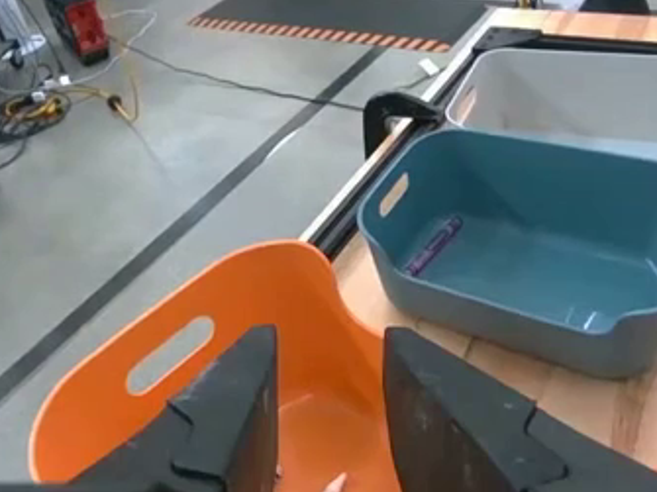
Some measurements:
Q1. Is the purple crayon at (430,246) less than 100 centimetres from the camera?
A1. yes

Q2. Quick one: depth of the spot at (440,261)? Report lengths in cm. Number only.
A2. 50

Q3. Report the depth value at the spot at (159,59). Report lengths in cm. Number only.
A3. 304

